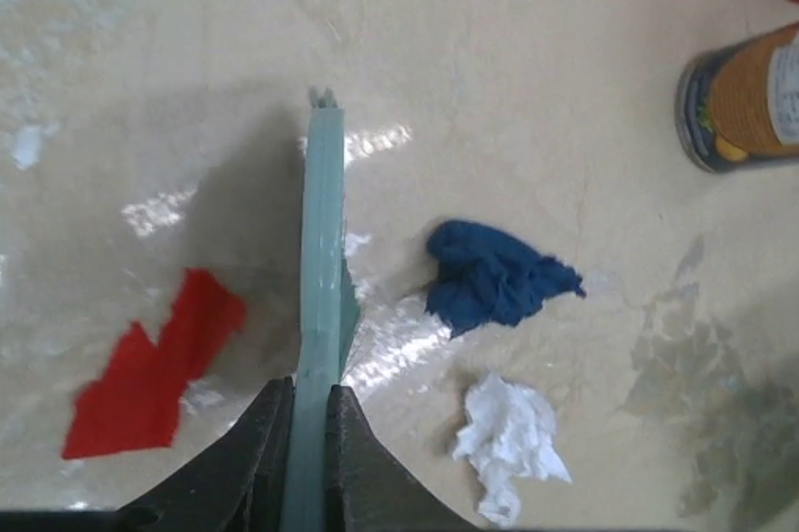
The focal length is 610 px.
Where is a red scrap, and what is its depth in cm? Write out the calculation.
Position in the image: (131, 408)
Edges: (98, 455), (222, 287)
Apparent size = √((222 - 98)² + (455 - 287)²) = 209 px
Physical size ≈ 8.2 cm
Distance = focal length · physical size / apparent size = 610 · 8.2 / 209 = 23.9 cm
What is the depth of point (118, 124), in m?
0.234
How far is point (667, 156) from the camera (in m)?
0.352
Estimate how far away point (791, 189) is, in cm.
39.9
